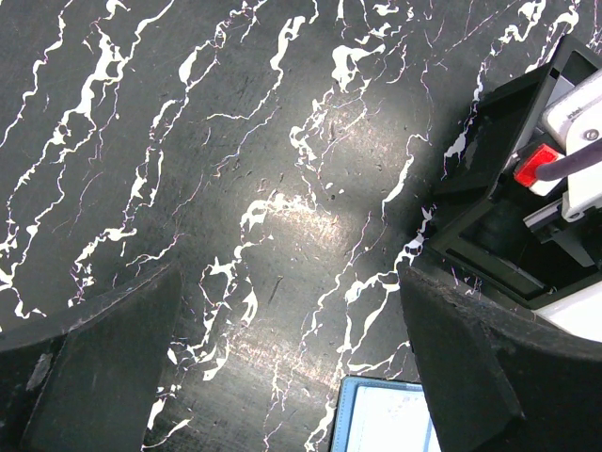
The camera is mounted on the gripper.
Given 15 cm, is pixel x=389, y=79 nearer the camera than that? nope
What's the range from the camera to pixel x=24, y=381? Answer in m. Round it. 0.06 m
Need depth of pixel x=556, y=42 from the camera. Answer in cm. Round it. 36 cm
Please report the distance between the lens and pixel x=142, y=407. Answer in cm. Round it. 11 cm
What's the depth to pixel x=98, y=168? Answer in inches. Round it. 11 in
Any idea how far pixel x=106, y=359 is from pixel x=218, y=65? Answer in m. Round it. 0.26 m
